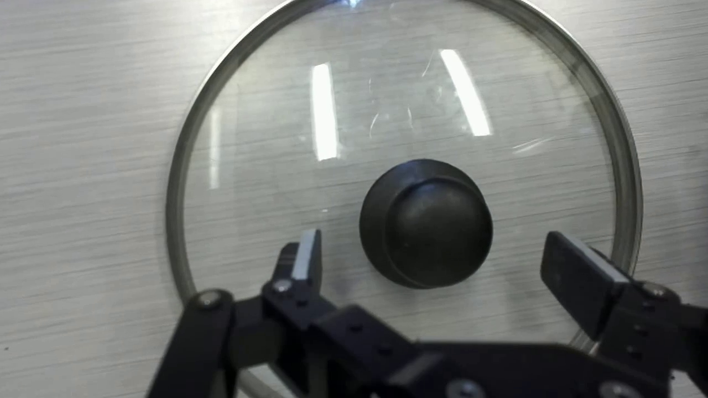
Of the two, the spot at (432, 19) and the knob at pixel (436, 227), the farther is the spot at (432, 19).
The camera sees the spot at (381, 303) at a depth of 223 mm.
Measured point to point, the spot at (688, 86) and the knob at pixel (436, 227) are 185 mm apart.
